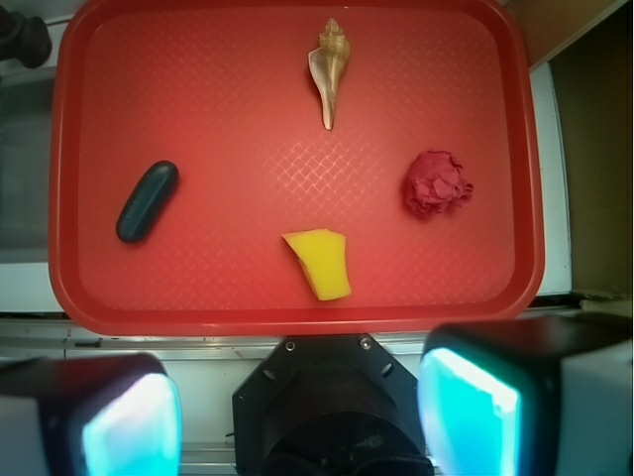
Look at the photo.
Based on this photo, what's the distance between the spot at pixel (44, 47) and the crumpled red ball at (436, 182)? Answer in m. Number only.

0.399

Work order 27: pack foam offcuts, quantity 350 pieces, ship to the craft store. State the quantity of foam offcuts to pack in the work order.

350 pieces

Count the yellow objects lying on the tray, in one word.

One

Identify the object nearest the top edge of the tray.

It is a tan spiral seashell with a long, narrow tip.

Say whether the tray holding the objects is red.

Yes, it's red.

